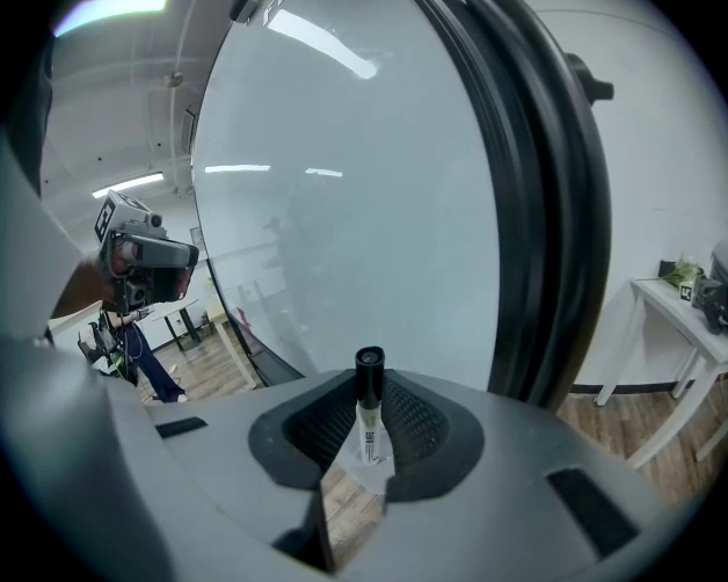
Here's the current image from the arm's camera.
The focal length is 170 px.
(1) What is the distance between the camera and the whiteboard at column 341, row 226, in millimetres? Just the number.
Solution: 112
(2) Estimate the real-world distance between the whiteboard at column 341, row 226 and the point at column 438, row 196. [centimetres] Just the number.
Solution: 6.5
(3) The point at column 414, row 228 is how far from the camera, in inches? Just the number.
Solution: 3.3
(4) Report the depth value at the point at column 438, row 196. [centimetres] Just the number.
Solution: 6.9
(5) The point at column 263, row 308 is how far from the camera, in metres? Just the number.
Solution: 0.295
